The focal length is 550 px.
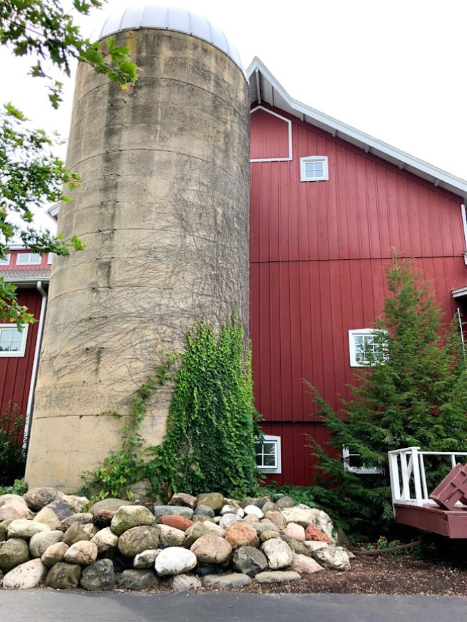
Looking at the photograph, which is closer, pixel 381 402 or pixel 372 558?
pixel 372 558

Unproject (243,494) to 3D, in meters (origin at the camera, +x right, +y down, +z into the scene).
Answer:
(0.15, 2.74, 8.27)

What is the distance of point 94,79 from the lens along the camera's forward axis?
1024 centimetres

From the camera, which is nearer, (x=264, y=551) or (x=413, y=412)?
(x=264, y=551)

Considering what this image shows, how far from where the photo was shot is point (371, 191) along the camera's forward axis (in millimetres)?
14062

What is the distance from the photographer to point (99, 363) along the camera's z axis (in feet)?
27.8

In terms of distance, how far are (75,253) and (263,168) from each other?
22.9 ft

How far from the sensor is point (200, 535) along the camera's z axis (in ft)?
21.3

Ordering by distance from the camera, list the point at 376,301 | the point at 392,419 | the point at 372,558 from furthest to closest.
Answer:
the point at 376,301
the point at 392,419
the point at 372,558

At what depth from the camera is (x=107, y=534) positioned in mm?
6277

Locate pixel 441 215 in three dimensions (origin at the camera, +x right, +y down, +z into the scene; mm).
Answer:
(5111, -2359, 13641)

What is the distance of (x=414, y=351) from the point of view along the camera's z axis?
32.6 ft

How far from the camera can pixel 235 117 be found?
35.0 feet

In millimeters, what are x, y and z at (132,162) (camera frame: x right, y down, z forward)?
(-1724, -2532, 9453)

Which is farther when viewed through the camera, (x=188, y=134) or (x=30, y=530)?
(x=188, y=134)

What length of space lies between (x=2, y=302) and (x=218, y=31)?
819 cm

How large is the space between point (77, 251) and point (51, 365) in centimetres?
193

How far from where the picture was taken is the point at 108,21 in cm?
1064

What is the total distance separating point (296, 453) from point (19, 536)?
7.20 m

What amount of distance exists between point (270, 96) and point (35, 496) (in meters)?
11.8

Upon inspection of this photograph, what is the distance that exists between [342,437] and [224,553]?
4.06 meters

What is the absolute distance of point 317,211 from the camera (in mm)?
14188

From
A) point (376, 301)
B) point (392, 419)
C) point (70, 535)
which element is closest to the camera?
point (70, 535)
